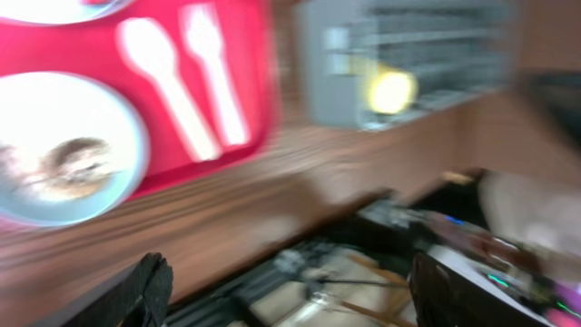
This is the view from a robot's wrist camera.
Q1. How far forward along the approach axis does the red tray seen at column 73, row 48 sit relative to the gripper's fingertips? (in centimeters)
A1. 20.0 centimetres

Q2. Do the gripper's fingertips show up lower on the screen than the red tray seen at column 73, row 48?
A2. Yes

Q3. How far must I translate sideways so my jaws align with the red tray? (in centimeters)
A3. Left by 18.8 centimetres

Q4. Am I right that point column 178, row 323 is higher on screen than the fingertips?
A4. No

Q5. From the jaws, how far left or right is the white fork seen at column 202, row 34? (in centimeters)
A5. Left by 9.3 centimetres

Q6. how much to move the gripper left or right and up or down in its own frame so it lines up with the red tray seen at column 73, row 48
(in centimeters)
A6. Left by 18.8 centimetres, up by 5.1 centimetres

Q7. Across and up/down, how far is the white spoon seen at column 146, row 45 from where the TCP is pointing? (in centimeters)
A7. Left by 13.7 centimetres, up by 5.1 centimetres

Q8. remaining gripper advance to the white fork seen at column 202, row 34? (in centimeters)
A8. 27.0 centimetres

